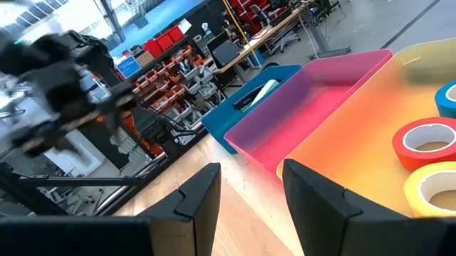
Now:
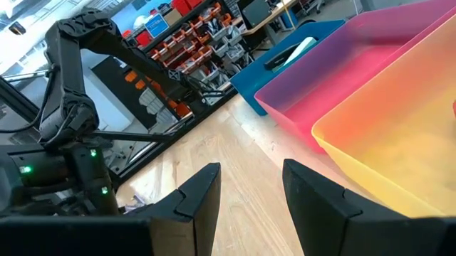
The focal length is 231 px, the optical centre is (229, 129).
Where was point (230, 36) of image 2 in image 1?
[202, 75]
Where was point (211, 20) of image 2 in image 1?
[183, 60]
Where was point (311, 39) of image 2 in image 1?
[274, 81]
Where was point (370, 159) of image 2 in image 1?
hidden
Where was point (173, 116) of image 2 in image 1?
[146, 155]
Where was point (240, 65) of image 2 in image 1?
[213, 101]
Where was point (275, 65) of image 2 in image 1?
[243, 104]
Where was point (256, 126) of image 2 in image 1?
[228, 165]
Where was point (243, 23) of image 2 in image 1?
[213, 63]
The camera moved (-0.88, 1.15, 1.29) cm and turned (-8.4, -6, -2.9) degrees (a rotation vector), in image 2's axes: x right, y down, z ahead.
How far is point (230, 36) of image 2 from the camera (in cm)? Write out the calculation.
Match in image 1: (202, 75)
Lens distortion: small
Without the rotation = (202, 75) rotated by (8.4, 6, 2.9) degrees = (229, 37)
Shift in x = 229 - 230 = -1 px, too small to triangulate
Estimated depth ~ 219.3 cm
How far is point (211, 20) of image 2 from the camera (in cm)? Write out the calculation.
Match in image 1: (183, 60)
Lens distortion: small
Without the rotation = (183, 60) rotated by (8.4, 6, 2.9) degrees = (210, 21)
Shift in x = 210 - 211 = -1 px, too small to triangulate
Estimated depth ~ 212.9 cm
